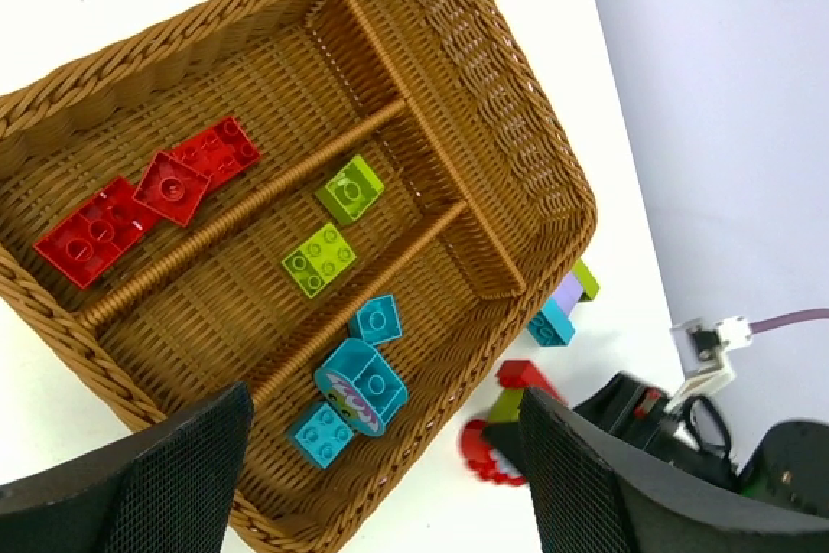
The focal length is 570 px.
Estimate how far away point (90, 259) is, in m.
0.303
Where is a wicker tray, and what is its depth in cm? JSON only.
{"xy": [354, 45], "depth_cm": 38.7}
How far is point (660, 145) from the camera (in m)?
0.650
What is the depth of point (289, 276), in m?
0.389
